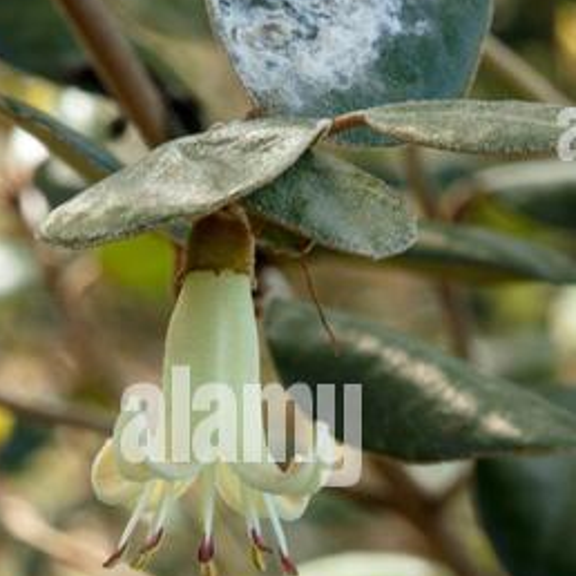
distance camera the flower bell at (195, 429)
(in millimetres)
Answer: about 269 mm
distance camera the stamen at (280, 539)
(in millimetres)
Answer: about 283 mm
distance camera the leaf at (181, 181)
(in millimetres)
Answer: about 240 mm
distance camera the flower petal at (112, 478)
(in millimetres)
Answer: about 285 mm
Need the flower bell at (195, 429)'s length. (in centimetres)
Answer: about 3.2 cm
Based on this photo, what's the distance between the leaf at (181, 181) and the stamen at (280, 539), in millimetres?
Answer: about 53 mm
